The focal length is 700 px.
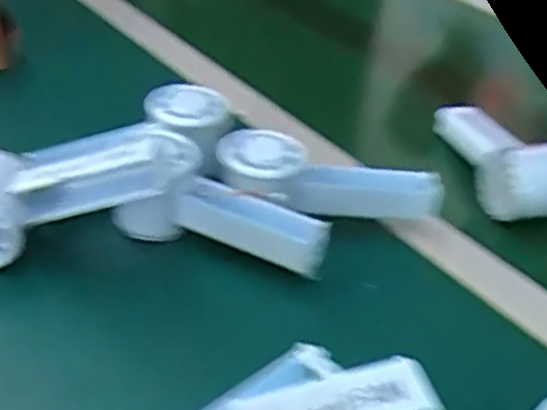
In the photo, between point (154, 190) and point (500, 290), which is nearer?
point (154, 190)

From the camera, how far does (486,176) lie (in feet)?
1.779

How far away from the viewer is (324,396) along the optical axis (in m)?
0.327

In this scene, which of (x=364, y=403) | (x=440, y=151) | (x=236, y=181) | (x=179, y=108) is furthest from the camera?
(x=440, y=151)

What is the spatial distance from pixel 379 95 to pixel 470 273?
1795 mm

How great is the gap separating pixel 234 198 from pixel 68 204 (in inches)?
4.23

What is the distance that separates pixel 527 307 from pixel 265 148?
0.911 ft

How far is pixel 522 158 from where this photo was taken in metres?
0.530

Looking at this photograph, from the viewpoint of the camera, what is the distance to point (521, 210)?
52.9 cm

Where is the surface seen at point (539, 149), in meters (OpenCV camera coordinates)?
(0.202, -0.042, 0.538)

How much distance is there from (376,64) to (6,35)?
170.2cm

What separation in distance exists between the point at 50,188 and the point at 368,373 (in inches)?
8.78

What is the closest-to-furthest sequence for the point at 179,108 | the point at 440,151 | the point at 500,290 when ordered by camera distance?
the point at 179,108, the point at 500,290, the point at 440,151

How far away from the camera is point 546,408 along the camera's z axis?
324 millimetres

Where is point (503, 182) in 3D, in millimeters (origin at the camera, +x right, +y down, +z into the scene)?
(172, -17, 531)

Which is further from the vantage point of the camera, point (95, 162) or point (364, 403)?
point (95, 162)

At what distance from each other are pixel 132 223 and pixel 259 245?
0.086m

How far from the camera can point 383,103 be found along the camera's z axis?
2.329 meters

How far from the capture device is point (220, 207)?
1.553 feet

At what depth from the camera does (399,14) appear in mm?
2154

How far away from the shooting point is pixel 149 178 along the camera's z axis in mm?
438

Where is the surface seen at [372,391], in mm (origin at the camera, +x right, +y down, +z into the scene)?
(47, 89, 337)

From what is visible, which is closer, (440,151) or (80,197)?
(80,197)
